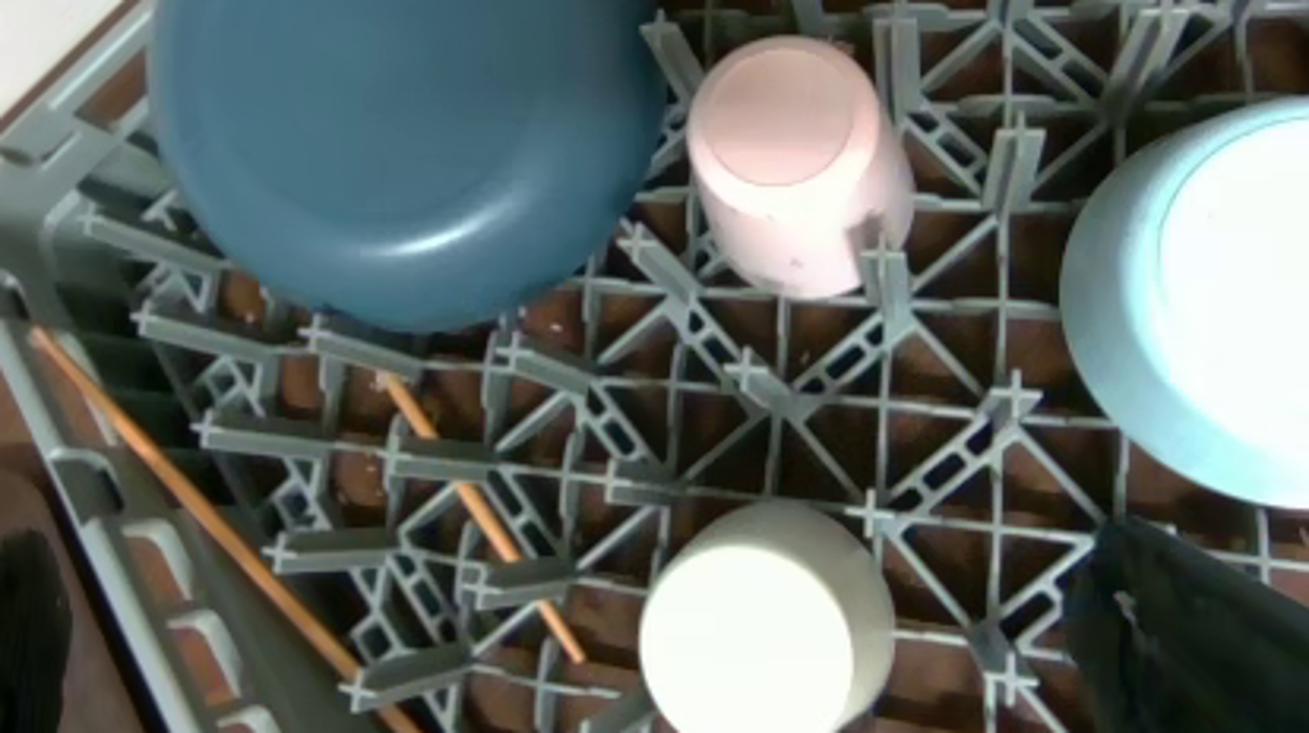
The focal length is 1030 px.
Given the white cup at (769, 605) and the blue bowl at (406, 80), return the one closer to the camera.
The white cup

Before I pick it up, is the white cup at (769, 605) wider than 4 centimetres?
Yes

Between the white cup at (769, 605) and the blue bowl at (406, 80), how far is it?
About 0.202 metres

